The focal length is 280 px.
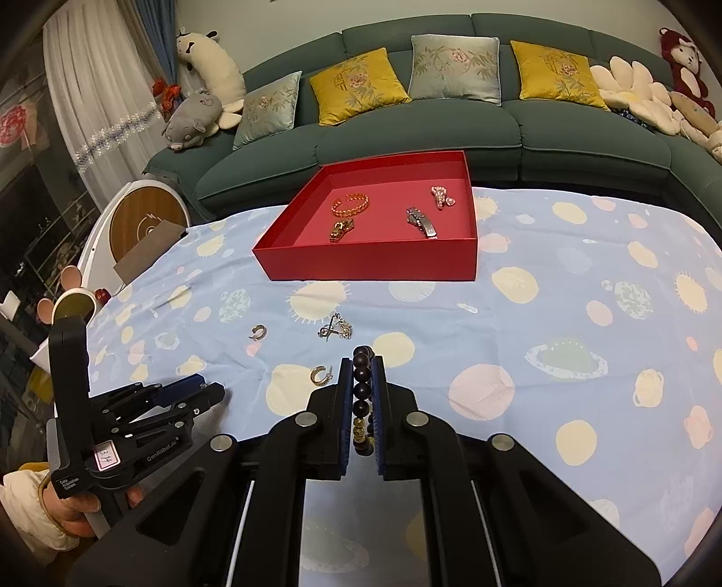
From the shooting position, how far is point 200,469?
50mm

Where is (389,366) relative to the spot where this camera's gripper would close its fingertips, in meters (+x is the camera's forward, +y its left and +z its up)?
(0.080, -0.021, -0.020)

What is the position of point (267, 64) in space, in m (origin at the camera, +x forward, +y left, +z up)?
(1.192, 0.571, 1.391)

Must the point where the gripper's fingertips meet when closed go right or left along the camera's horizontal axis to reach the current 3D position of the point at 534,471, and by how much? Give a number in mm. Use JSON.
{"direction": "right", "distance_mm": 41}

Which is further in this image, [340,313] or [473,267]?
[340,313]

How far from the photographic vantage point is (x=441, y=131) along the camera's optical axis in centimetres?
73.3

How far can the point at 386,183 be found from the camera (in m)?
0.433

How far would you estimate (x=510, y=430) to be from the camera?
14.7 cm

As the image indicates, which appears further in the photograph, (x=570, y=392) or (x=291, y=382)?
(x=291, y=382)

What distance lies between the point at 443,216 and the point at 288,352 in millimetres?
244

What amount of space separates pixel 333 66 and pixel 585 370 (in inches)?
59.34

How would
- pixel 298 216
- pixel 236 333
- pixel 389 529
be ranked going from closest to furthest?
pixel 389 529
pixel 236 333
pixel 298 216

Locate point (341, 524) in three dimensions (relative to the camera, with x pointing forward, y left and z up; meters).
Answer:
(0.131, 0.013, -0.148)

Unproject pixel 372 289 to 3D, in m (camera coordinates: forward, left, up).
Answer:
(0.273, -0.011, 0.003)

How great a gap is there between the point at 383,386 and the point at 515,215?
0.301 meters

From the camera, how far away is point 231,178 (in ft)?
3.382

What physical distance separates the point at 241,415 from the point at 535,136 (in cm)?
95.9

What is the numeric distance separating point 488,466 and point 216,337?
0.986 feet

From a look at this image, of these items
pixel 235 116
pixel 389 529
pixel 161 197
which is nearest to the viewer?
pixel 389 529

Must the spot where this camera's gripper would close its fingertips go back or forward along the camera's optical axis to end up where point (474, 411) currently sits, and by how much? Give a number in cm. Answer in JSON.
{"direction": "forward", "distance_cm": 3.6}

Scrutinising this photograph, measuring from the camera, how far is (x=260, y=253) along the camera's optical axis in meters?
0.295

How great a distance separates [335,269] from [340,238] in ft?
0.261

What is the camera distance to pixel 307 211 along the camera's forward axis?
40.0 centimetres

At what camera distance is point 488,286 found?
0.773ft

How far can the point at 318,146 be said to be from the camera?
89.3cm

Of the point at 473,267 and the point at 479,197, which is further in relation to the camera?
the point at 479,197

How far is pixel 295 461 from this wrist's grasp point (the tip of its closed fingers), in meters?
0.073
